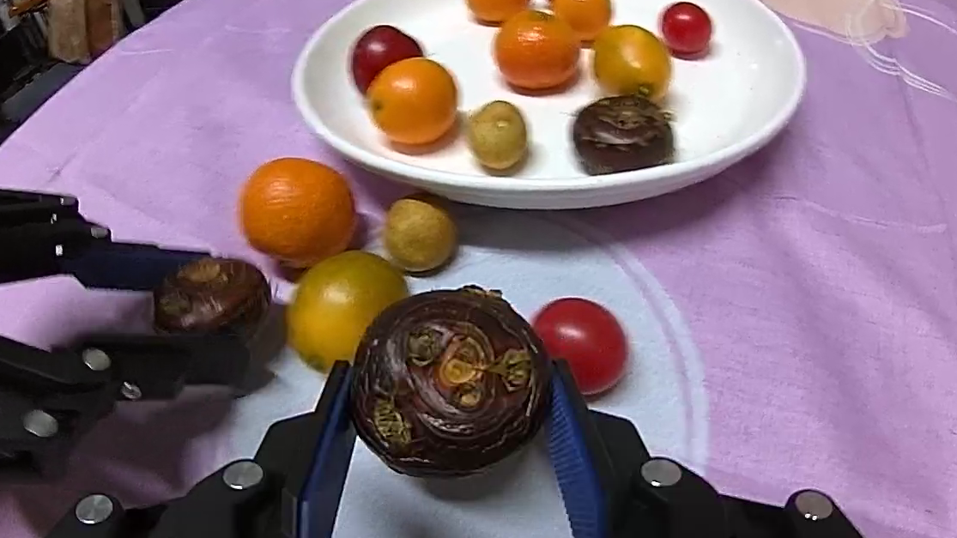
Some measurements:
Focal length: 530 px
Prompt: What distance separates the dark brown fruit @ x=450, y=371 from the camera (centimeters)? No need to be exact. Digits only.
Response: 11

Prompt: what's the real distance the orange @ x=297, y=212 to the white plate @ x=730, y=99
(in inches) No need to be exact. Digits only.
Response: 8

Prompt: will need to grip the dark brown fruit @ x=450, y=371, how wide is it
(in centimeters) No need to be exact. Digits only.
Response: 4

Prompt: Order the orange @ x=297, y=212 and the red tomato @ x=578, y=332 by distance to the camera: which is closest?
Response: red tomato

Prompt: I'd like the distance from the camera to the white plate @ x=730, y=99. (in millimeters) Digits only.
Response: 224

